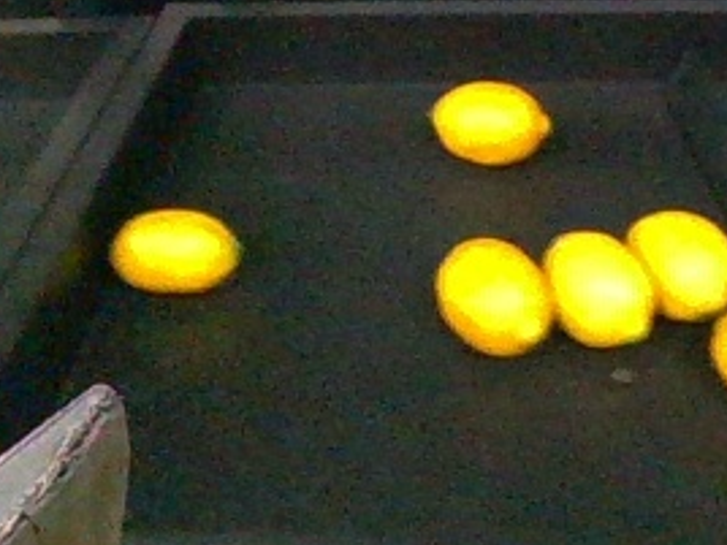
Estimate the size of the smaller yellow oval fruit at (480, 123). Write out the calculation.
Real span: about 9.5 cm
Opposite edges: (432, 123), (549, 123)
Span in the image = 549 - 432 = 117 px
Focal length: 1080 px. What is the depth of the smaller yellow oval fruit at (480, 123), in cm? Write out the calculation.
Distance from the camera = focal length * real span / span in the image = 1080 * 9.5 / 117 = 87.7 cm
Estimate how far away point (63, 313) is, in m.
0.70
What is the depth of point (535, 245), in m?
0.81
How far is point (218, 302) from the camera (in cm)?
75.7
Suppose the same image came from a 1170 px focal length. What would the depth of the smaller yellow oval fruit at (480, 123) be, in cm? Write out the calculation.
Distance from the camera = focal length * real span / span in the image = 1170 * 9.5 / 117 = 95.0 cm
